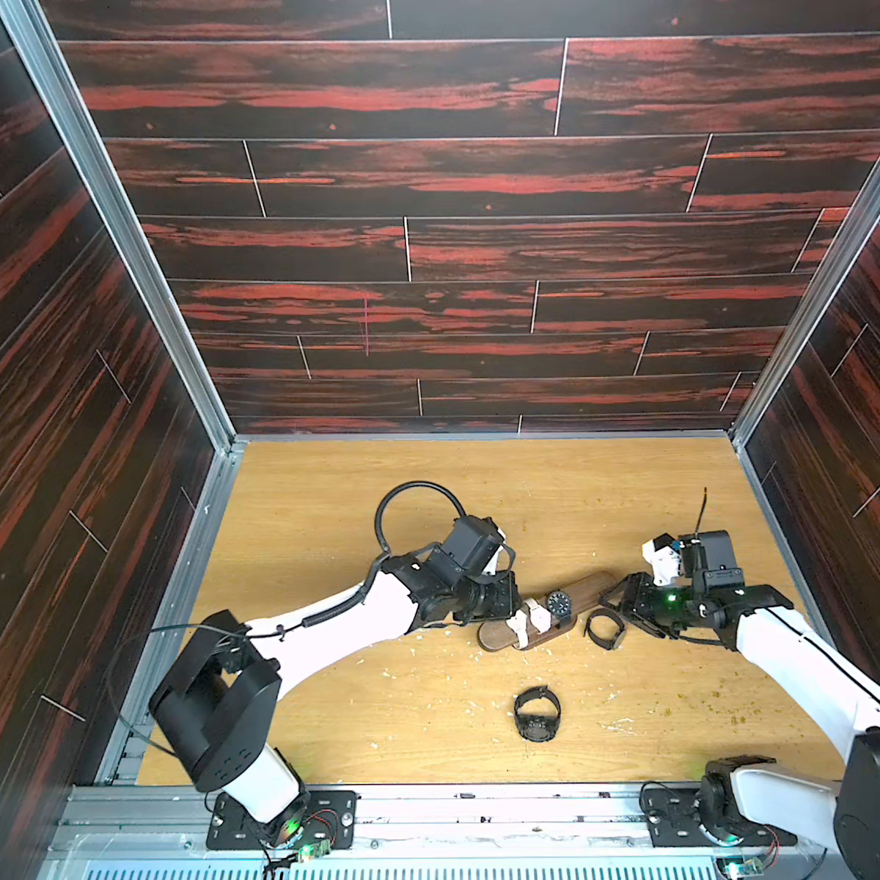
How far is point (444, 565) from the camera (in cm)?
65.8
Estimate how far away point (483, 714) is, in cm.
84.7
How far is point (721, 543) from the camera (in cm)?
68.4
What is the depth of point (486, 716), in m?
0.845
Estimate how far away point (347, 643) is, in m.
0.526
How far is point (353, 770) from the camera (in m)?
0.801
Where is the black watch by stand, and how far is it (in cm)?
(588, 630), 92.4 cm
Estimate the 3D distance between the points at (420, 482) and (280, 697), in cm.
40.9
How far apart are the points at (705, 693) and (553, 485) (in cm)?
47.9
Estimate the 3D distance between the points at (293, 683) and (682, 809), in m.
0.595
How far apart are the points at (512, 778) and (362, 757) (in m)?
0.226
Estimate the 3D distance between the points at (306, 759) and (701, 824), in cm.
57.0
